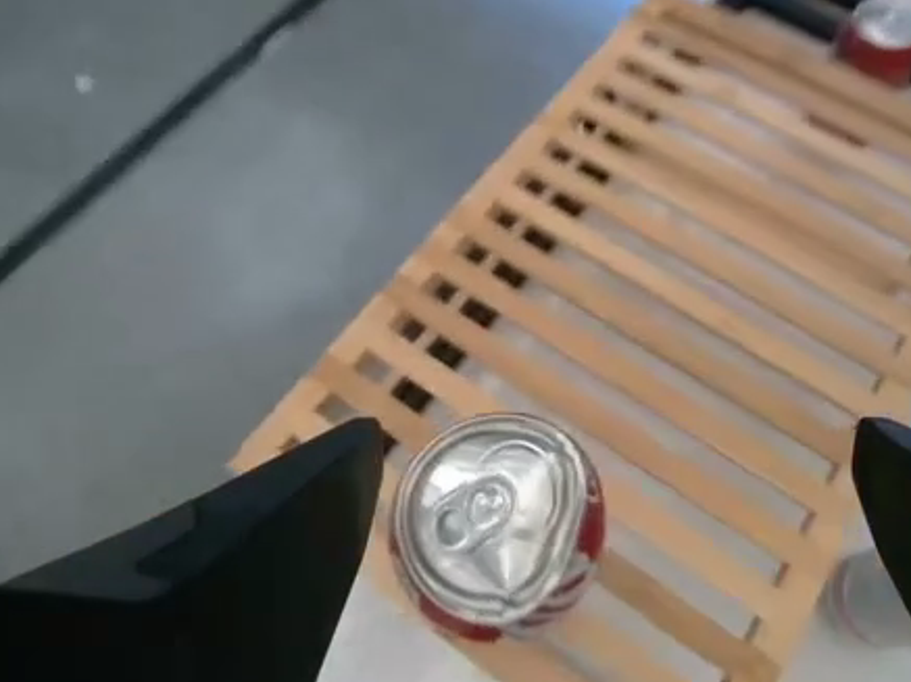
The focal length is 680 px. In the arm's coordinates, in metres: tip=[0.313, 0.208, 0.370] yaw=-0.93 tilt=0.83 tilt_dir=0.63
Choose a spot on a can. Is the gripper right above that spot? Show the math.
Can: pixel (497, 512)
Spot straight below the gripper: (585, 536)
Gap right in the image ≈ -0.023 m
Gap up in the image ≈ 0.005 m
Image right, in the arm's axes = (cos(yaw), sin(yaw)) = (cos(-0.93), sin(-0.93)) = (0.598, -0.802)
Image up, in the arm's axes = (-sin(yaw), cos(yaw)) = (0.802, 0.598)
Move = gap right × image right + gap up × image up = -0.023 × (0.598, -0.802) + 0.005 × (0.802, 0.598) = (-0.010, 0.021) m
Target = tip + move = (0.313, 0.208) + (-0.010, 0.021) = (0.303, 0.229) m
Length of the move = √((-0.010)² + 0.021²) = 0.023 m
Lined up (within 0.02 m)? 0.023 ≥ 0.02, so no
